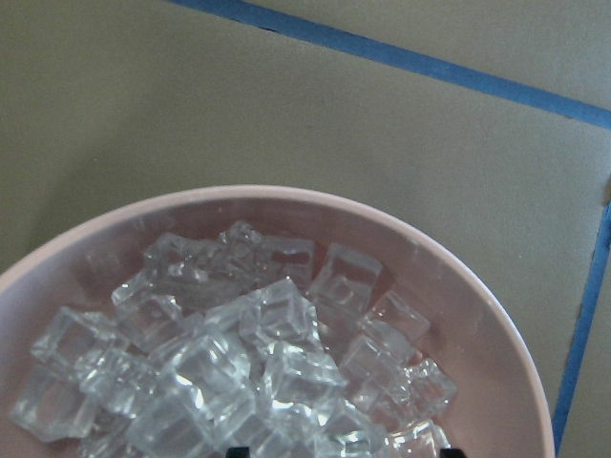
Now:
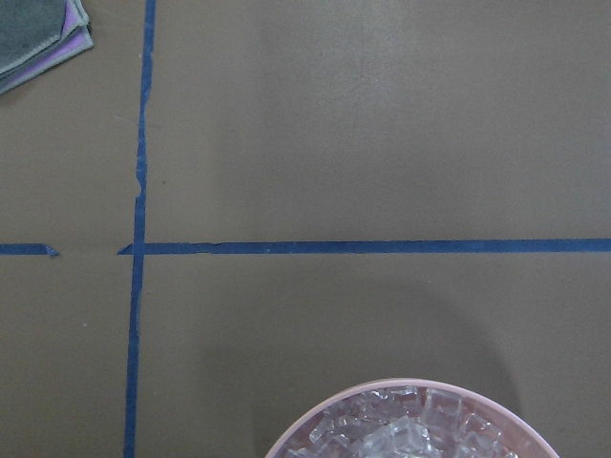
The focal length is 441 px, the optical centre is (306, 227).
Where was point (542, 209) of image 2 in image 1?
[539, 41]
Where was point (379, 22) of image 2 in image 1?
out of view
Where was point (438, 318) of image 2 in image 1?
[361, 161]
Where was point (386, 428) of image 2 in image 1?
[248, 296]
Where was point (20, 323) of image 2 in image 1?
out of view
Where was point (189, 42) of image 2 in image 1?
out of view
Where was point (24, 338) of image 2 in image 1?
out of view
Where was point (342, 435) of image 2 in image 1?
[168, 297]
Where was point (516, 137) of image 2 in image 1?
out of view
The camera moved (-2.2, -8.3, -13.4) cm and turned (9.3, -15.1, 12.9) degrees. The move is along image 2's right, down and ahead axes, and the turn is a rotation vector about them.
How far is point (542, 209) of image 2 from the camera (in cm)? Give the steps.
Same point in image 1: (539, 41)
Lens distortion: small
With the camera's turn undone = (539, 41) rotated by (-9.3, 15.1, -12.9) degrees = (641, 30)
Shift in y = 30 - 209 = -179 px
Pixels from centre = 30 - 227 = -197 px
Depth = (focal length * move down - pixels from centre * move ahead) / shift = (441 * (-8.3) - (-197) * (-13.4)) / (-179) = (-3660.3 - 2639.8) / (-179) = -6300.1 / (-179) = 35.2 cm
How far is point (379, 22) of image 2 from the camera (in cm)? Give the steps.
Same point in image 1: out of view, so can't triangulate
Depth ≈ 38.0 cm
